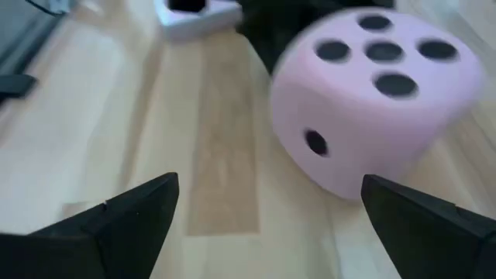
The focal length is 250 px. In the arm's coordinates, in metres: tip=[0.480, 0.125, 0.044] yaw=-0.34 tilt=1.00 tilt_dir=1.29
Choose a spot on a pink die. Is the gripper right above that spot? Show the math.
Pink die: pixel (377, 76)
Spot straight below the gripper: (274, 224)
Error right in the image ≈ 0.044 m
Error up in the image ≈ 0.031 m
Image right, in the arm's axes = (cos(yaw), sin(yaw)) = (cos(-0.34), sin(-0.34)) = (0.943, -0.333)
Image up, in the arm's axes = (-sin(yaw), cos(yaw)) = (0.333, 0.943)
Move = error right * image right + error up * image up = 0.044 * (0.943, -0.333) + 0.031 * (0.333, 0.943) = (0.052, 0.015) m
New position = tip + move = (0.480, 0.125) + (0.052, 0.015) = (0.532, 0.140) m
Distance to move = sqrt(0.052^2 + 0.015^2) = 0.054 m
Lined up (within 0.02 m)? 0.054 >= 0.02, so no
